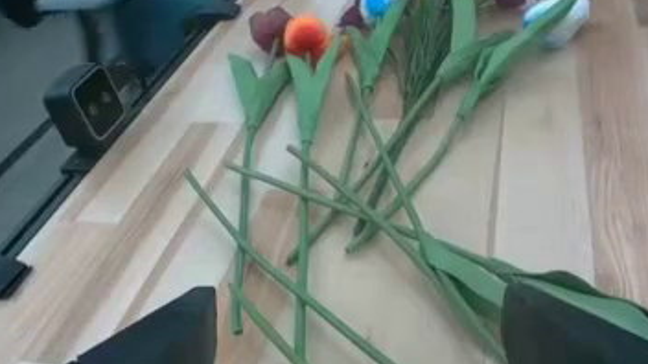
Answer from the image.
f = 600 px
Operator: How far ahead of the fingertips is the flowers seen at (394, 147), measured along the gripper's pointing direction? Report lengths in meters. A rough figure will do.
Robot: 0.26 m.
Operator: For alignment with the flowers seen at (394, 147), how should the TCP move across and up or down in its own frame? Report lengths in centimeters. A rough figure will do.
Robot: 4 cm to the right, then 4 cm down.
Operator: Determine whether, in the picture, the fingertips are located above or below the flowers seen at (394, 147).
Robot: Below.
